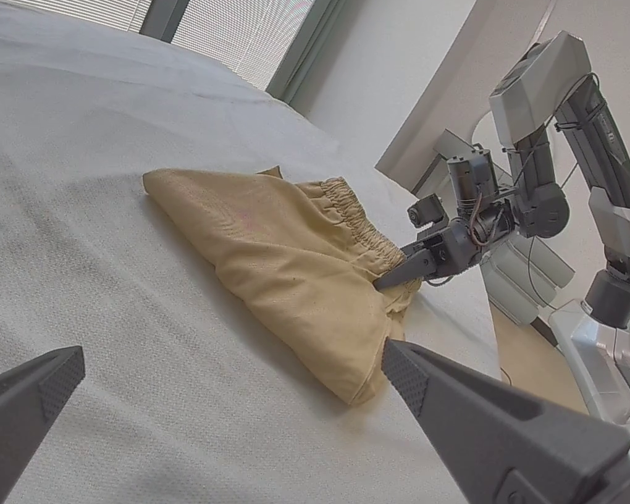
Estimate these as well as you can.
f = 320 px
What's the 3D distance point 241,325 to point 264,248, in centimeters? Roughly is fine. 6 centimeters
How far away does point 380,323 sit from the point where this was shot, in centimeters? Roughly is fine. 27 centimeters
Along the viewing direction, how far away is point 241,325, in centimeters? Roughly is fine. 23 centimeters
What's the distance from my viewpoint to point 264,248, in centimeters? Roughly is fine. 24 centimeters
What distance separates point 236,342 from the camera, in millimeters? 217 millimeters
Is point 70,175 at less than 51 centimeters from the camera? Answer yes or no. Yes
